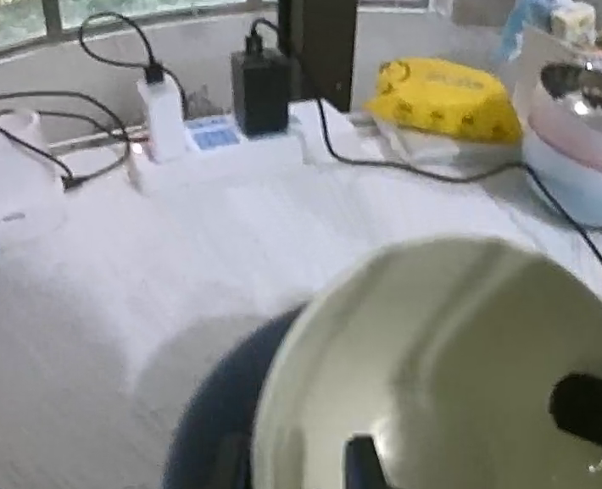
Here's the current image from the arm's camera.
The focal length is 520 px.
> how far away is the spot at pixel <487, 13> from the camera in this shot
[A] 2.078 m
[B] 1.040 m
[A] 2.078 m
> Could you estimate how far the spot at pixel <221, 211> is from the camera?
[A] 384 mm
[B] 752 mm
[A] 384 mm
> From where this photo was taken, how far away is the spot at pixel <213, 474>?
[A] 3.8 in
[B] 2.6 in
[A] 3.8 in
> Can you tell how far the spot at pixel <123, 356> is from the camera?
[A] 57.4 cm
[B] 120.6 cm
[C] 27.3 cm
[C] 27.3 cm
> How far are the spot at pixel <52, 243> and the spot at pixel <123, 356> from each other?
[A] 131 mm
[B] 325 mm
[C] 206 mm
[A] 131 mm
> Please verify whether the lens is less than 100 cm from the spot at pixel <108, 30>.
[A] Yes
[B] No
[B] No
